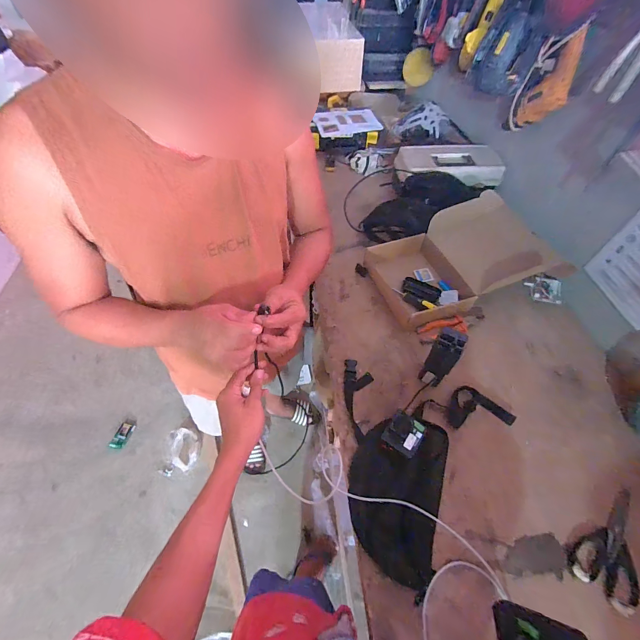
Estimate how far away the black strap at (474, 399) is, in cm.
69.5
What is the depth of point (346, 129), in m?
1.383
